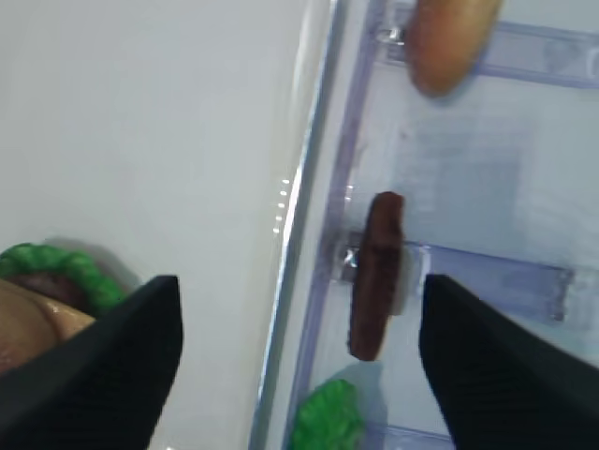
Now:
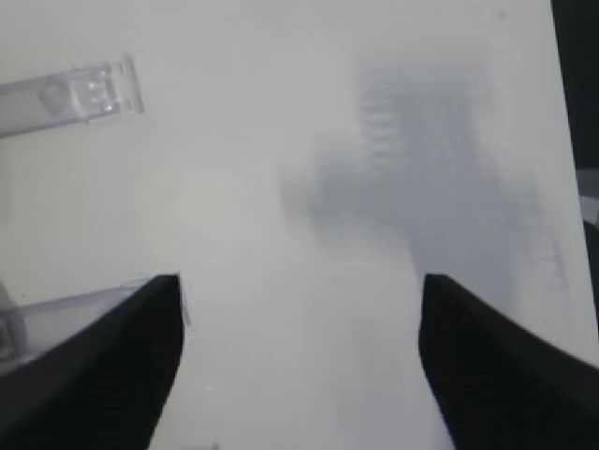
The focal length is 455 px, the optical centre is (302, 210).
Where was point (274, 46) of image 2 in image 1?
out of view
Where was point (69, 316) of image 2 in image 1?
[473, 266]
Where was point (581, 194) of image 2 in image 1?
out of view
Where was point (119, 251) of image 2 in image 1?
[552, 224]
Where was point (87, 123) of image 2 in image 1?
[580, 89]
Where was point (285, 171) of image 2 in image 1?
out of view
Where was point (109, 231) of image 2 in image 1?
[552, 200]
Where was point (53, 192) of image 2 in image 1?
[515, 143]
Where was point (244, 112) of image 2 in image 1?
out of view
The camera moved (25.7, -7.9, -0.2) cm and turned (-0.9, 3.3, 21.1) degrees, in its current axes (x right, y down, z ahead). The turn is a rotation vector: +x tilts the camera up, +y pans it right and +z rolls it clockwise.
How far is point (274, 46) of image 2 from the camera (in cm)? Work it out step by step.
In image 1: out of view, so can't triangulate
Depth by eye ≈ 29.0 cm
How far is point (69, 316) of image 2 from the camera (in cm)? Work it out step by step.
In image 1: (473, 266)
Lens distortion: small
Corrected for the turn = (473, 266) rotated by (0.9, -3.3, -21.1) degrees = (451, 199)
Parallax in x = 451 − 69 = 382 px
Pixels from centre = 451 − 302 = 149 px
Depth = (focal length × move right − pixels from centre × move ahead) / parallax = (455 × 25.7 − 149 × (-0.2)) / 382 = (11693.5 − (-29.8)) / 382 = 11723.3 / 382 = 30.7 cm
